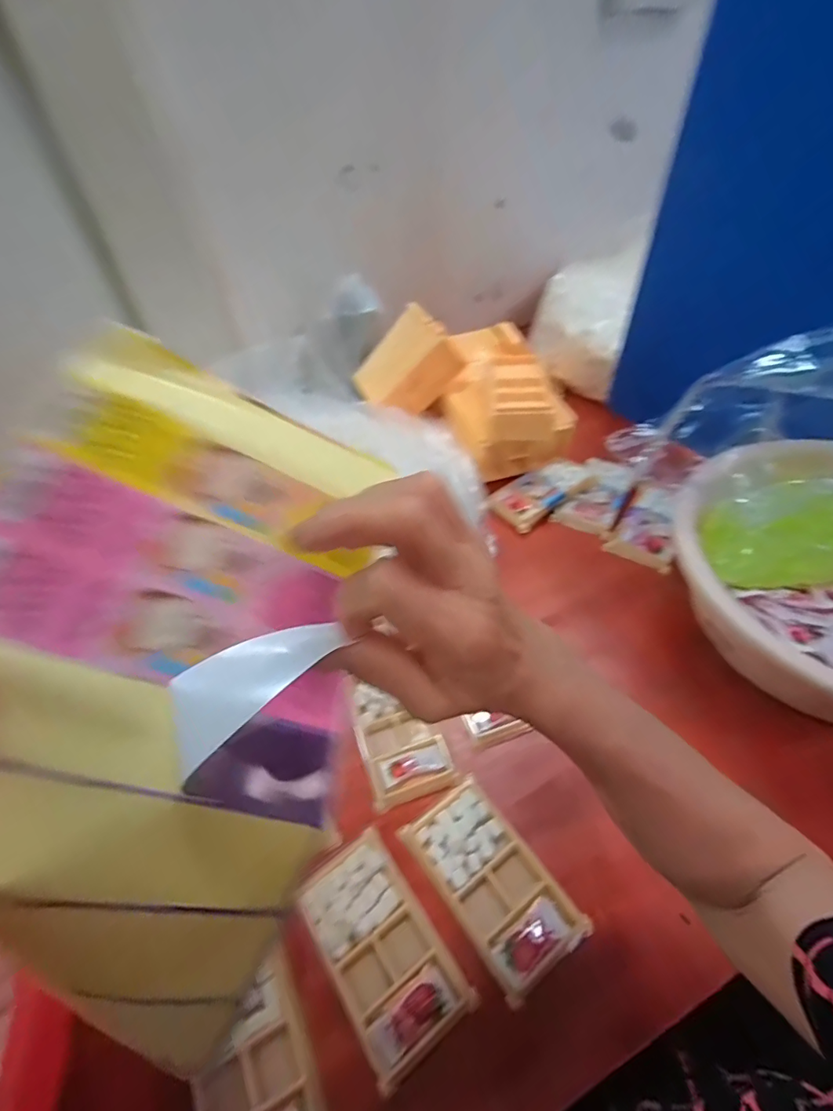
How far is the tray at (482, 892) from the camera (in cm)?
39.8
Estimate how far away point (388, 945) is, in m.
0.37
